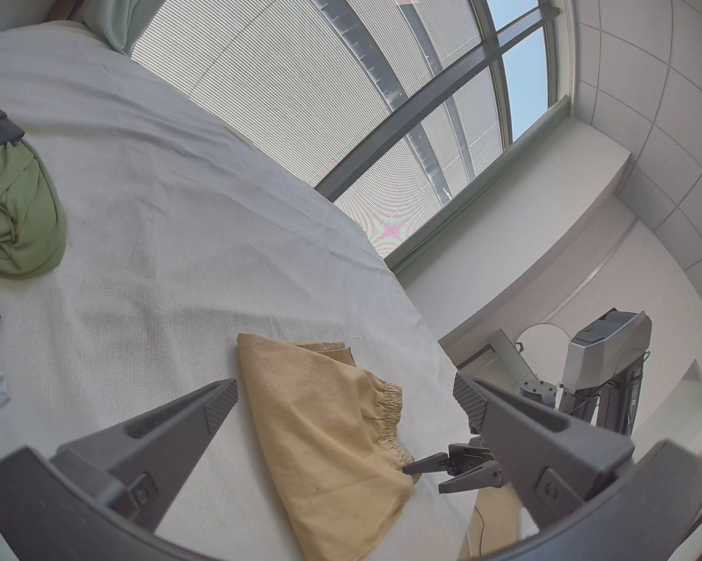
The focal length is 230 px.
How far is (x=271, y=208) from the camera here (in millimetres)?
570

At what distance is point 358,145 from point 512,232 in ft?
4.891

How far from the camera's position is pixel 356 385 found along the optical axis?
0.300m

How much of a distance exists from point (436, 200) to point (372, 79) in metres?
1.192

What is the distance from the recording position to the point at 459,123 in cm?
143.9

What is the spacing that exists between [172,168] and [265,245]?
0.746 feet

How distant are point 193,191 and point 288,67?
0.959 metres

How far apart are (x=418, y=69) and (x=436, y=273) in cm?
161.7

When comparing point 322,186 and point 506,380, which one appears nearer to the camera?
point 322,186

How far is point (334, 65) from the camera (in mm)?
888

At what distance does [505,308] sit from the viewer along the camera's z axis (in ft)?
7.442

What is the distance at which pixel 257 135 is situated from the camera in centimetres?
100.6

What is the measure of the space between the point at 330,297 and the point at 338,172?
45.41 inches

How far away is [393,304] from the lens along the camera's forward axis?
0.897m

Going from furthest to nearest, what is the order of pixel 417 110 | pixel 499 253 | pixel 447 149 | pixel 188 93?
pixel 499 253
pixel 447 149
pixel 417 110
pixel 188 93

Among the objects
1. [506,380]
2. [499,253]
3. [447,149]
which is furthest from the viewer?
[506,380]

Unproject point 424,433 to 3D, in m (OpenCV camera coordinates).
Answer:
(0.150, 0.313, 0.415)

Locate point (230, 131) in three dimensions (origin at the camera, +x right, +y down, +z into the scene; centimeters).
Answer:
(-48.6, -60.1, 75.6)

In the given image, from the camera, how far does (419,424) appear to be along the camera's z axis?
0.425m

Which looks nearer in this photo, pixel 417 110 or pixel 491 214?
pixel 417 110

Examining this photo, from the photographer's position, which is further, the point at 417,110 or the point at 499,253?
the point at 499,253

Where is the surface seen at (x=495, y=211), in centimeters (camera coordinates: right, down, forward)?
(131.3, -60.5, 184.7)

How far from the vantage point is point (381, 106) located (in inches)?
47.06
